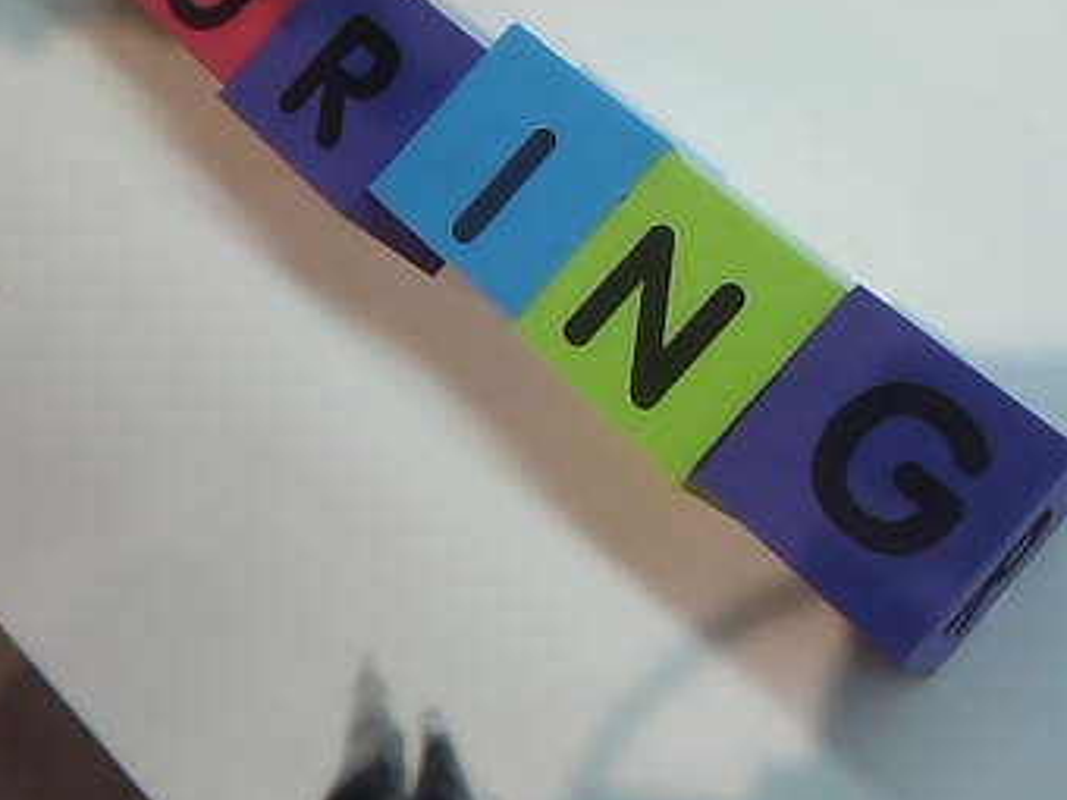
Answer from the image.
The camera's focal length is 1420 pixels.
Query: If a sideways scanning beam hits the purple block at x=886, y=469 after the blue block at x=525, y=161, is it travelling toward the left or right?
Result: Right
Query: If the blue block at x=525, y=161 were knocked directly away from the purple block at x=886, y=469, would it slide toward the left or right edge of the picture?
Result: Left
